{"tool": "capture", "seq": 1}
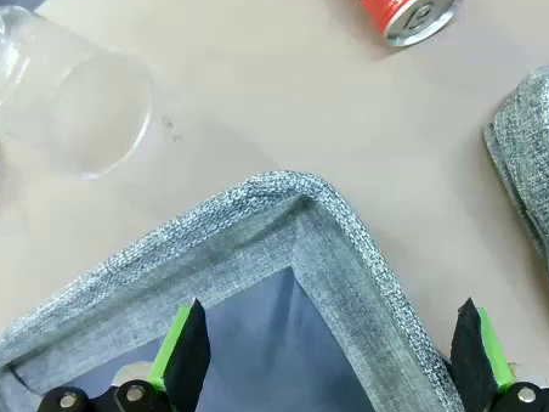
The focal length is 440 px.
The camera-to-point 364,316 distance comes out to 21.4 centimetres.
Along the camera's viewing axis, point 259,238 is 22.4 centimetres out.
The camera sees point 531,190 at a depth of 17.8 centimetres.
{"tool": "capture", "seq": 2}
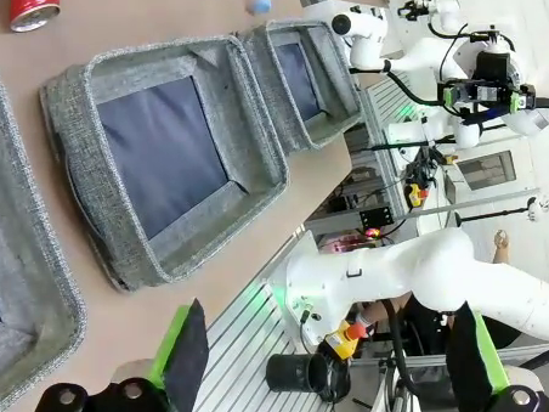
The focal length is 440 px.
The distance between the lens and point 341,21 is 129.3 centimetres.
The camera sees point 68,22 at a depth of 41.5 centimetres.
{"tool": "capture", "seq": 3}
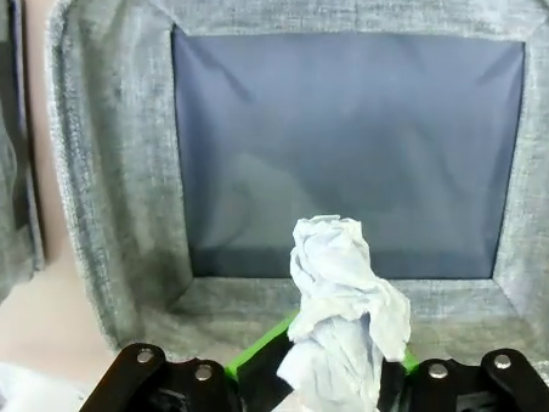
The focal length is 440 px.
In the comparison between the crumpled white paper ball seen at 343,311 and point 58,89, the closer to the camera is the crumpled white paper ball seen at 343,311.
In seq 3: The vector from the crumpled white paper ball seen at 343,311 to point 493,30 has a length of 19.3 centimetres.
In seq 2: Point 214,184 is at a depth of 58.6 centimetres.
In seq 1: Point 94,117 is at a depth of 27.9 centimetres.
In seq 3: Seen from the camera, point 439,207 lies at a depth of 25.7 centimetres.
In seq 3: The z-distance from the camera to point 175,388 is 10.5 centimetres.
